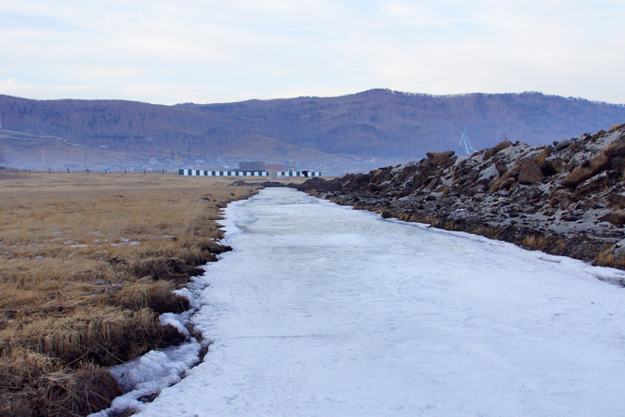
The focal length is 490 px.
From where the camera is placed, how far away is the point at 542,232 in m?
12.2

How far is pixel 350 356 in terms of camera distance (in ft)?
16.1

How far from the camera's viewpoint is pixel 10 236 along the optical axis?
12.3 m

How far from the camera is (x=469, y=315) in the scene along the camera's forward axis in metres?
6.24

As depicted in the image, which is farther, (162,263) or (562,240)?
(562,240)

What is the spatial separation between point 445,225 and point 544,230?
390cm

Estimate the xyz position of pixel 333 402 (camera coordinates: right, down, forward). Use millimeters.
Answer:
(180, 1550, 3930)

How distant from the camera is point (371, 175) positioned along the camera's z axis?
149 feet

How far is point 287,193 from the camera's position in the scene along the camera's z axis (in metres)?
48.5

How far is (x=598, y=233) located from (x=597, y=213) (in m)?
1.37

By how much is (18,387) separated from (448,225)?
13.6 m

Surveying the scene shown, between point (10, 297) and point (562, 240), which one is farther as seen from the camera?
point (562, 240)

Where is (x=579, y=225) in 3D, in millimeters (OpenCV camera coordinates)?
(6751, 423, 11929)

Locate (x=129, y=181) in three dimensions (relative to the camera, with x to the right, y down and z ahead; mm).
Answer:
(-26074, -3861, 73918)

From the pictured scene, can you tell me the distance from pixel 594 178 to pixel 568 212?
1514mm

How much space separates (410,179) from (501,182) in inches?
511

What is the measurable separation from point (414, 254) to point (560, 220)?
4.75 m

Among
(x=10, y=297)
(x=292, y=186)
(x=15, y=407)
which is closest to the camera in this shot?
(x=15, y=407)

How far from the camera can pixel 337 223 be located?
18218 millimetres

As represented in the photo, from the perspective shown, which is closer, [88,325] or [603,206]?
[88,325]

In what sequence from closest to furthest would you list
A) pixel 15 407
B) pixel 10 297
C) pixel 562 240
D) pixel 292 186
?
pixel 15 407 → pixel 10 297 → pixel 562 240 → pixel 292 186

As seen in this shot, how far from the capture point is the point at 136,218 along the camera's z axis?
17279 millimetres

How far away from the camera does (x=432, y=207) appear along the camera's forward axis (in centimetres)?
2065
